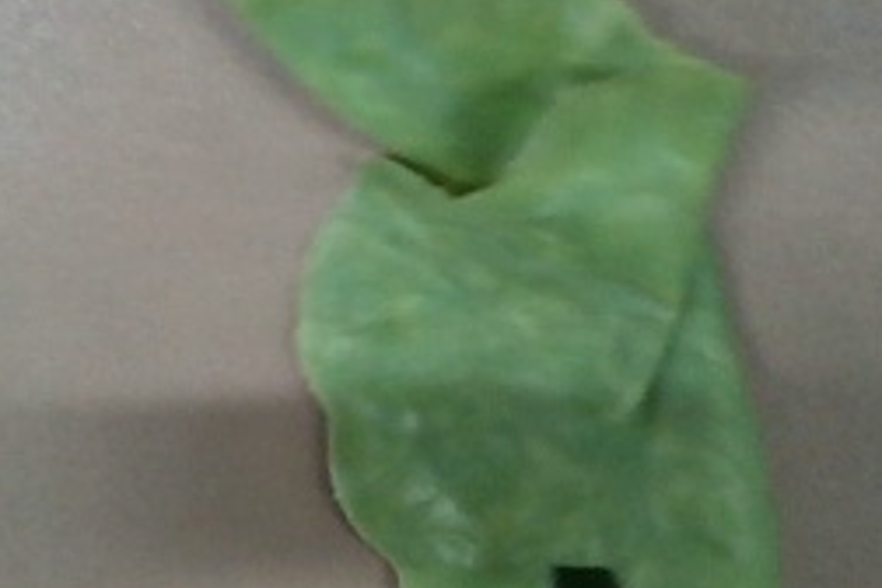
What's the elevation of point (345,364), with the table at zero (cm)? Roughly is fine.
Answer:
It's 0cm up.
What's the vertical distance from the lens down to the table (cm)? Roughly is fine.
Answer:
The camera is at 22cm.
